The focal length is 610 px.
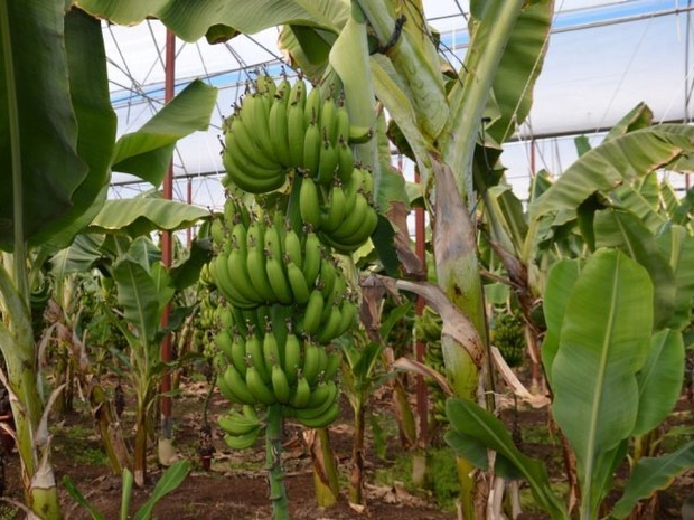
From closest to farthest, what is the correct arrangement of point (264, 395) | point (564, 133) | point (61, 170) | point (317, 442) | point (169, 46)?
1. point (264, 395)
2. point (61, 170)
3. point (317, 442)
4. point (169, 46)
5. point (564, 133)

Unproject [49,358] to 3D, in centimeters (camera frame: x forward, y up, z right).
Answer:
(1107, -180, -545)

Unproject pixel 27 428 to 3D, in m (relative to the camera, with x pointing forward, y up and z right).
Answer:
(2.66, -0.74, -1.41)

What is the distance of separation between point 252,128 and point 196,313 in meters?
5.02

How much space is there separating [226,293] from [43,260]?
5.63 ft

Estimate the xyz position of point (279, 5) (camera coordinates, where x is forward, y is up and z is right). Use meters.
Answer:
(2.68, 1.13, -0.30)

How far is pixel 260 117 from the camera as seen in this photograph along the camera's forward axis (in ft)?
6.82

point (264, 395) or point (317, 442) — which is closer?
point (264, 395)

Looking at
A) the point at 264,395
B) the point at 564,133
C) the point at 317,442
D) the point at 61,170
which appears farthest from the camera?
the point at 564,133

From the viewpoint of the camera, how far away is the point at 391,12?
245 centimetres

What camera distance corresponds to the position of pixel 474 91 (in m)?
2.50

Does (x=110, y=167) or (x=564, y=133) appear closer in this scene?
(x=110, y=167)

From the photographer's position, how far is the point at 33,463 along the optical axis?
2.60 m

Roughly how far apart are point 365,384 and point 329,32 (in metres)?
2.17

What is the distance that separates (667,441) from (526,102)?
396 cm

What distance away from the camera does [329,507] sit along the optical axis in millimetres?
3911

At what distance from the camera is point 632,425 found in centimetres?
217

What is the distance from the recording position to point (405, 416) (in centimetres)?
512

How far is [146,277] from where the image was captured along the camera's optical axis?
4.04 metres

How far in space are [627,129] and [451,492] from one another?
2.89 metres

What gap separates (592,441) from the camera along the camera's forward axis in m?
2.21

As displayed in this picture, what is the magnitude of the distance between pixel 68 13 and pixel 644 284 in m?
2.51

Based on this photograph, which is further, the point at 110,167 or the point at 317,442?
the point at 317,442
